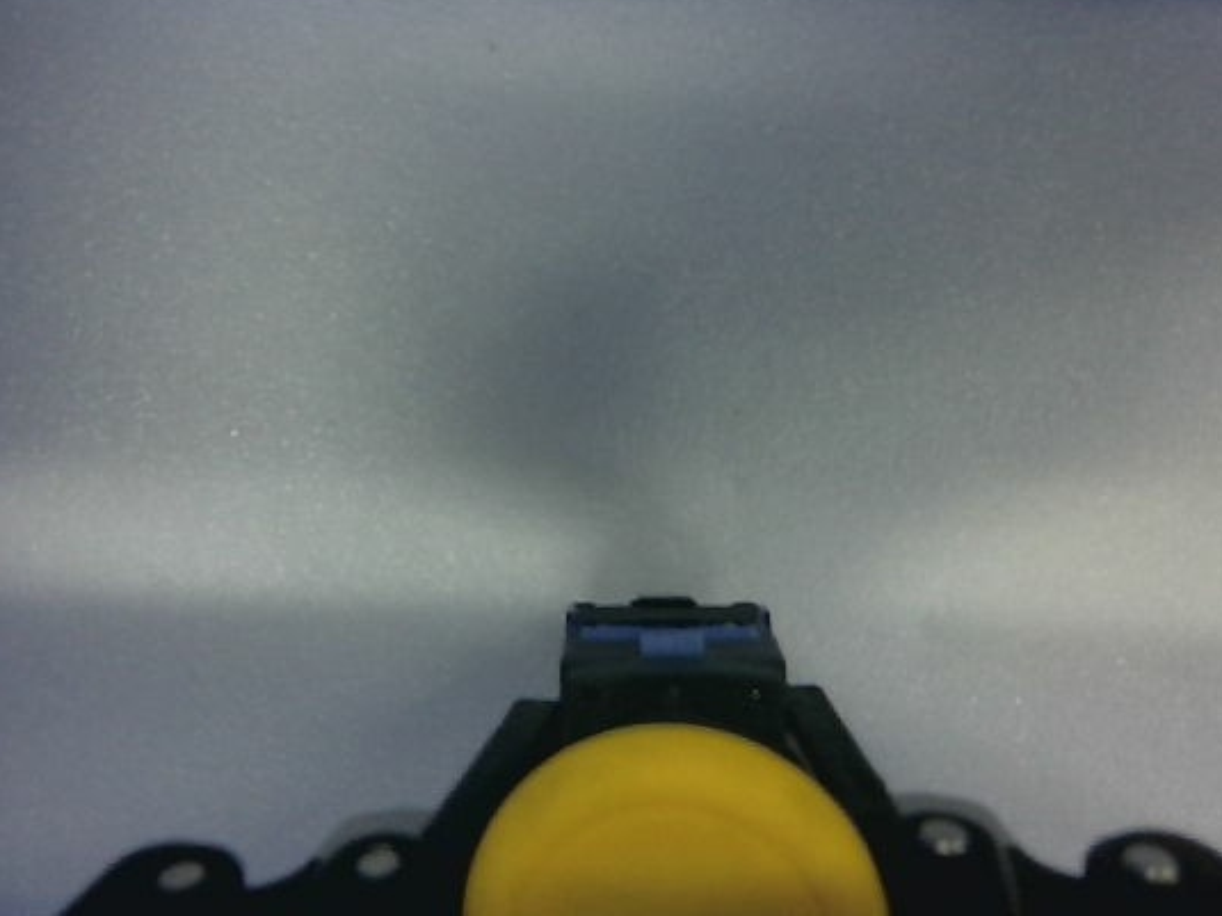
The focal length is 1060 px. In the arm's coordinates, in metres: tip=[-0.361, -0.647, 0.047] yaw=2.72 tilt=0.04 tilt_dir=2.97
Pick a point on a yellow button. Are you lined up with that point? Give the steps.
Yellow button: pixel (647, 818)
Spot straight below the gripper: (647, 695)
Gap right in the image ~ -0.007 m
Gap up in the image ~ 0.019 m (measured parallel to the ground, though from here the point appears below the landing spot)
Image right, in the arm's axes = (cos(yaw), sin(yaw)) = (cos(2.72), sin(2.72)) = (-0.912, 0.409)
Image up, in the arm's axes = (-sin(yaw), cos(yaw)) = (-0.409, -0.912)
Move = gap right * image right + gap up * image up = -0.007 * (-0.912, 0.409) + 0.019 * (-0.409, -0.912) = (-0.001, -0.020) m
Goal = tip + move = (-0.361, -0.647) + (-0.001, -0.020) = (-0.362, -0.667) m
Length of the move = sqrt((-0.001)**2 + (-0.020)**2) = 0.02002 m
Lined up (within 0.02 m)? 0.02002 >= 0.02, so no
